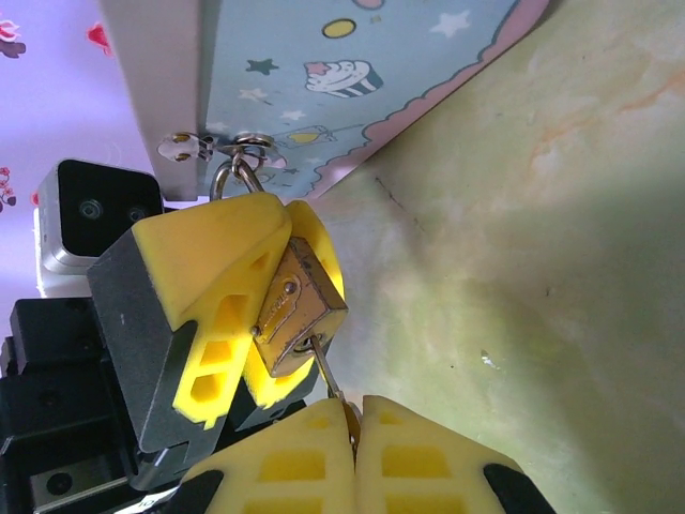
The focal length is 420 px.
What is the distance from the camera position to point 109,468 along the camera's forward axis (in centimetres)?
12.0

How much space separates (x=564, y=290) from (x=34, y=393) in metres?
0.14

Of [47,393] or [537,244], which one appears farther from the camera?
[47,393]

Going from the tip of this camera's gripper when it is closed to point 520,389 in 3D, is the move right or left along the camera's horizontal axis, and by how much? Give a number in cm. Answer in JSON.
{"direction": "right", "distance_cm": 3.7}

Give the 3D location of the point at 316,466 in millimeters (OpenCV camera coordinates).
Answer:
(-5, 34, 68)

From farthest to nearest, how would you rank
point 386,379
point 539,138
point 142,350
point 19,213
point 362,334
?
point 19,213 > point 362,334 > point 386,379 > point 142,350 > point 539,138

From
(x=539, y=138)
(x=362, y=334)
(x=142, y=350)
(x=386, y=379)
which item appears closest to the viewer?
(x=539, y=138)

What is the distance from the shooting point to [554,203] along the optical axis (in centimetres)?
8.1

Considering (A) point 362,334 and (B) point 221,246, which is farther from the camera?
(A) point 362,334

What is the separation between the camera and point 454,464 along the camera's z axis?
6.5 cm

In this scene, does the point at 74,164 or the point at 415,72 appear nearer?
the point at 415,72

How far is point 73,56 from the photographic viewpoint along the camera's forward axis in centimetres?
65.6

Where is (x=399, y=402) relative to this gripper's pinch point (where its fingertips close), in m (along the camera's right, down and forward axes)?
(0.017, 0.013, 0.050)

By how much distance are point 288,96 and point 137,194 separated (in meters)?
0.11

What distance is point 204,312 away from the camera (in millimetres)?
99

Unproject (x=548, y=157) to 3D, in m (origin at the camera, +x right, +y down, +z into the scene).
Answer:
(0.040, -0.020, 0.082)

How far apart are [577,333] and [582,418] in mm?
16

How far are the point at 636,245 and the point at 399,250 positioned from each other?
79 millimetres

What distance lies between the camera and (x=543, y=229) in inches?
3.30

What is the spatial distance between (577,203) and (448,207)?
0.04m

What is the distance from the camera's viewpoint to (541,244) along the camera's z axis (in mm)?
84

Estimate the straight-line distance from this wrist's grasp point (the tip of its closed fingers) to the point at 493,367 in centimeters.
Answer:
3.6

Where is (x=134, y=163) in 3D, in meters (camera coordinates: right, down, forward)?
(-0.348, -0.155, 0.682)

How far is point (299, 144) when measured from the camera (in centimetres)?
13.2

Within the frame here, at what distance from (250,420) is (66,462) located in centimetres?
5.1

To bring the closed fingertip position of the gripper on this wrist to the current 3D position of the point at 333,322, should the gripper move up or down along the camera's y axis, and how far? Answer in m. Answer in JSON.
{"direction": "up", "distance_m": 0.020}

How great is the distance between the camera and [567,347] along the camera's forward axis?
7.9 centimetres
